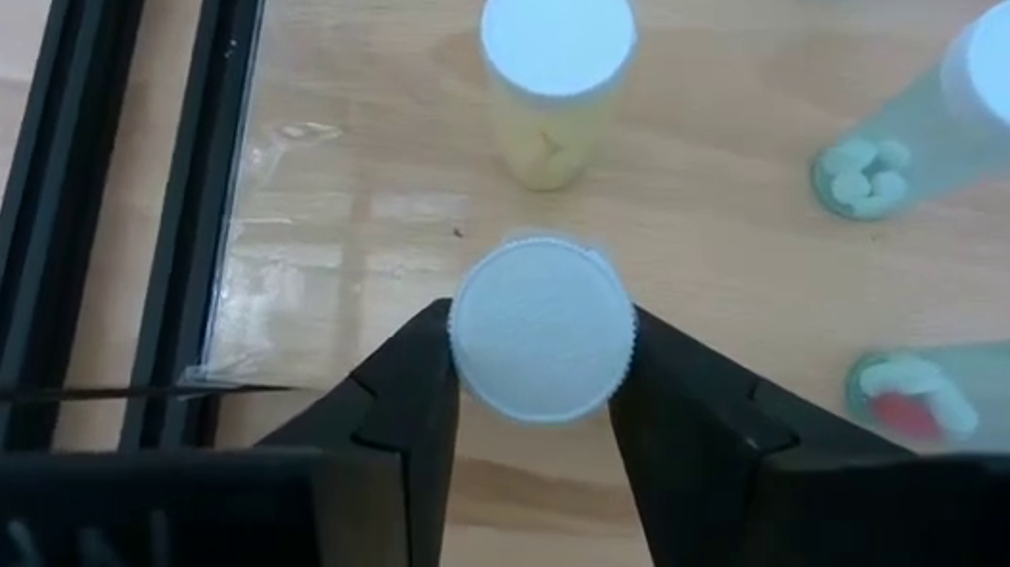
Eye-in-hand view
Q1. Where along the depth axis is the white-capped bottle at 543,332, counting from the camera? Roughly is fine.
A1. Roughly 0.09 m.

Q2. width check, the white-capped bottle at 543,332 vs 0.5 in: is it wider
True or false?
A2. True

